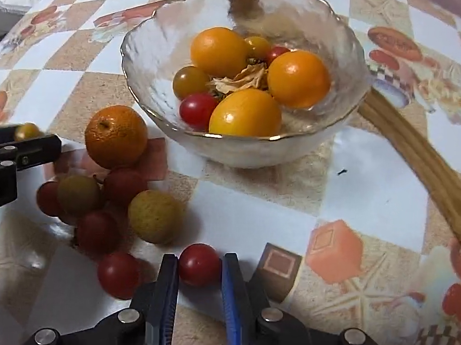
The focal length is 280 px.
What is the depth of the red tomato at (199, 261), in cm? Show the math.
Real span ≈ 1.9 cm
Edges: (199, 243), (199, 286)
Apparent span = 286 - 243 = 43 px
Distance = focal length * real span / apparent span = 280 * 1.9 / 43 = 12.4 cm
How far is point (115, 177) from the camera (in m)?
0.137
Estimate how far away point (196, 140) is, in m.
0.108
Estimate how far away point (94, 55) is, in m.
0.212
